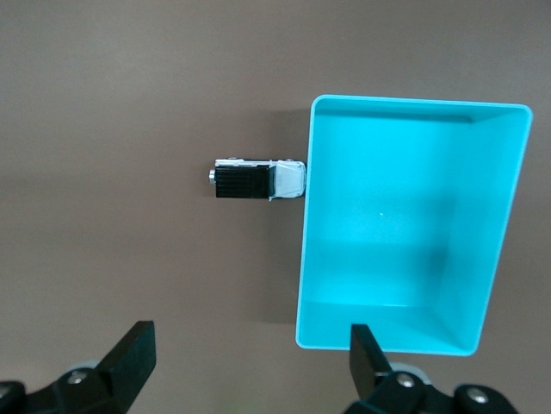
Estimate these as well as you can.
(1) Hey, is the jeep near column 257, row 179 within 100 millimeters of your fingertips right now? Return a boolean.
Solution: False
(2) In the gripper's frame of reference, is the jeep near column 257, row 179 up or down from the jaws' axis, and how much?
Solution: Up: 65 millimeters
